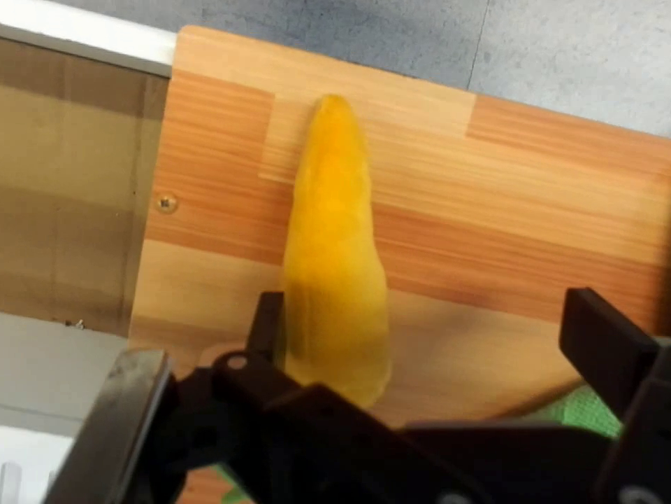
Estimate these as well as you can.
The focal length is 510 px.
How far is the spot at [639, 341] located from the spot at [326, 96], in centimeters? Digits only.
=> 11.7
Distance from the spot at [154, 123] to the spot at [443, 344], in centimeters? Digits only.
=> 17.6
Compute the depth of the spot at [154, 123] in camera coordinates. Report lengths in centimeters. Digits only.
=> 25.8
Give me the depth of the spot at [124, 118]. Report lengths in centimeters. Digits only.
=> 25.7
The spot at [443, 344] and the spot at [664, 91]: which is further from the camera?
=> spot at [664, 91]
Which is farther out, the spot at [326, 96] or the spot at [639, 341]?
=> spot at [326, 96]
